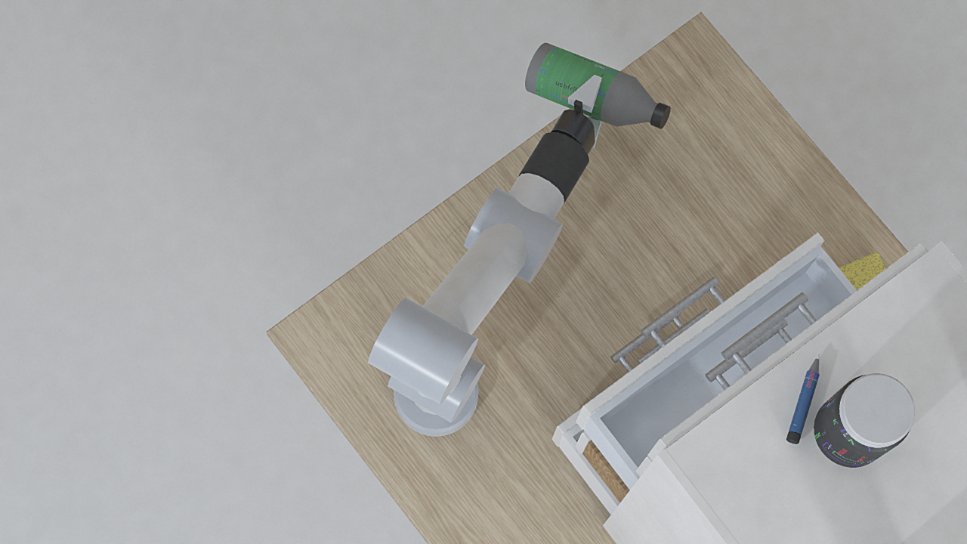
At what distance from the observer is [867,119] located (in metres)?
3.259

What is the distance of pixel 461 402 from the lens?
7.171 feet

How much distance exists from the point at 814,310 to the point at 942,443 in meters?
0.390

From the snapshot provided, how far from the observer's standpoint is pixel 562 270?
237.8cm

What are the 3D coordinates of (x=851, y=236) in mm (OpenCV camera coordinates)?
(486, -46, 2403)

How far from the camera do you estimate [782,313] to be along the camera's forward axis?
6.086ft

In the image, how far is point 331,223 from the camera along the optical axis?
10.422 ft

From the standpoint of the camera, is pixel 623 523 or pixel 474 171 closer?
pixel 623 523

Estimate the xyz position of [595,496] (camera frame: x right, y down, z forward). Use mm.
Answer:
(142, 284, 2303)

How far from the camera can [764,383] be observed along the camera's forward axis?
70.11 inches

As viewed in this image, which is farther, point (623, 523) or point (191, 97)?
point (191, 97)

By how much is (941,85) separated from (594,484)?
53.99 inches

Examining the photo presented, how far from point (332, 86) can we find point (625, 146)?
3.121ft

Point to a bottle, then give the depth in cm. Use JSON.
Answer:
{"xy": [613, 95], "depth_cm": 221.0}

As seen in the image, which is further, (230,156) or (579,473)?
(230,156)

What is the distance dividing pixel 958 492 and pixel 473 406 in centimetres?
71.5

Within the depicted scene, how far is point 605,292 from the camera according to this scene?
7.784 ft

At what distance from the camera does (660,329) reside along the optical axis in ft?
7.542
